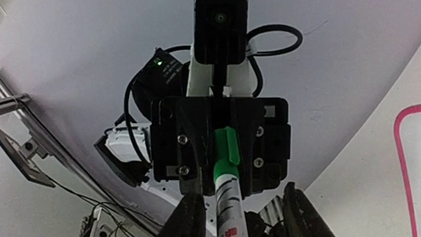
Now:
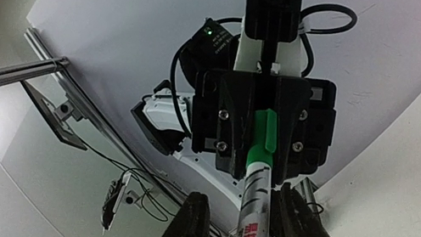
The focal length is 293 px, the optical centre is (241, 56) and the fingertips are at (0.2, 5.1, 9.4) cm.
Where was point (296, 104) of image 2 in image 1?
[252, 121]
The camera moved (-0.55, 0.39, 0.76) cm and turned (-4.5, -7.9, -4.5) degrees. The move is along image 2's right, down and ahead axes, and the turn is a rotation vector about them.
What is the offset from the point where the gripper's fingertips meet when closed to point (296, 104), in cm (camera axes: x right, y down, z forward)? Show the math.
In image 1: (252, 121)
Lens distortion: small
With the camera's turn undone = (252, 121) rotated by (4.5, 7.9, 4.5) degrees = (288, 100)
Disparity in x = 288 - 296 = -8 px, too small to triangulate
Depth ≈ 16.3 cm
Right of the camera = (x - centre x) * depth / focal length = (296 - 241) * 16.3 / 293 = 3.1 cm
Down from the camera = (y - centre y) * depth / focal length = (104 - 56) * 16.3 / 293 = 2.7 cm
Offset = (right, down, depth) - fingertips = (3.1, 2.7, 16.3) - (0.2, 5.1, 9.4) = (2.9, -2.4, 6.9) cm
Is that point where the fingertips would close? no
